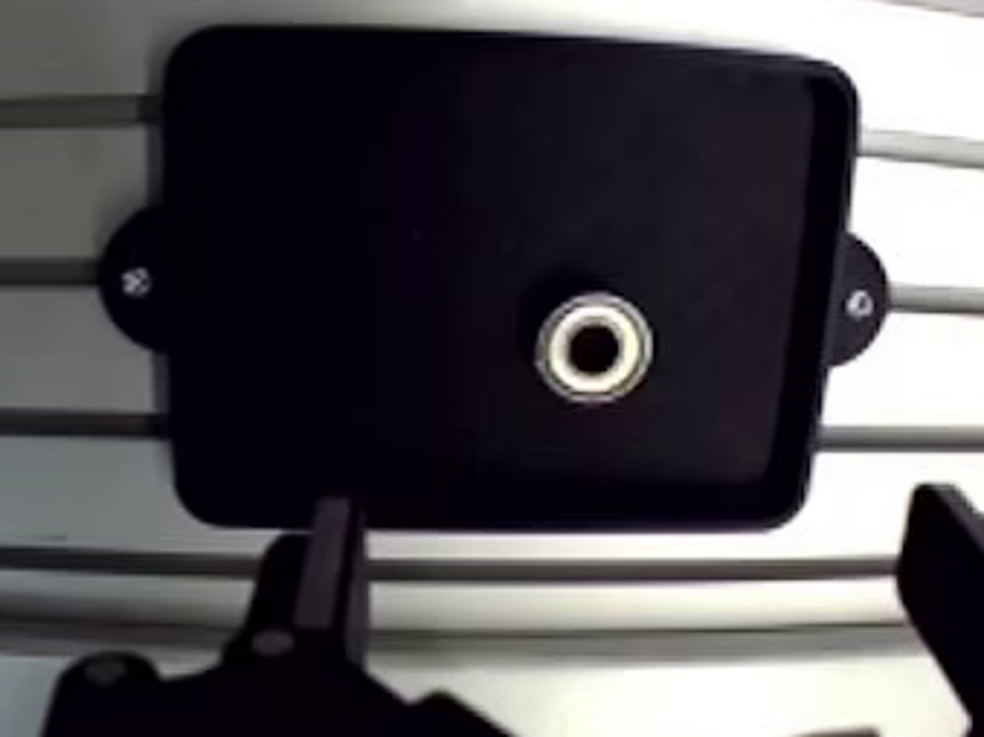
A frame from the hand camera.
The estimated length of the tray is 8.7 inches.
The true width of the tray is 5.9 inches.
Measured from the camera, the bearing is 13.2 inches away.
